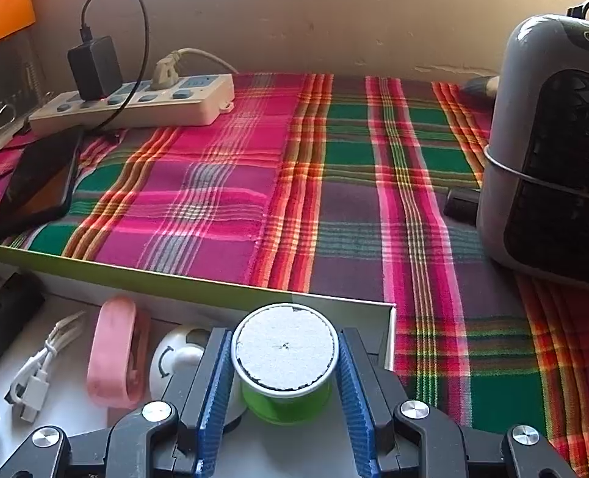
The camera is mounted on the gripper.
Can you tell me which is farther away, pixel <187, 68> or the green cylindrical spool located at <285, 373>? pixel <187, 68>
Is pixel <528, 112> less than 170 mm out from the lens? Write 1 for yes and 0 for no. 1
Tell me the distance between the camera and pixel <324, 230>. (Unit: millimeters) Just the number. 216
Pixel <570, 349> — depth in millimeters? Just the number. 142
